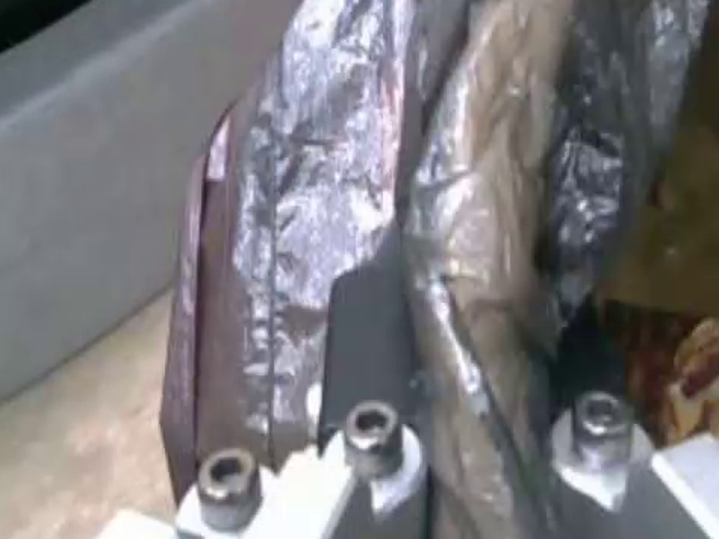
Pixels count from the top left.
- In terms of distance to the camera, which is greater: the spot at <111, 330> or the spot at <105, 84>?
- The spot at <111, 330>
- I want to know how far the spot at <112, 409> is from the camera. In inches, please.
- 21.8 inches
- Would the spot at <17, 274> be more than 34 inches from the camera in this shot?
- No
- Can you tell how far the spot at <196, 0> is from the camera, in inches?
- 20.3 inches
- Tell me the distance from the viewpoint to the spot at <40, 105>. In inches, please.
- 18.6 inches
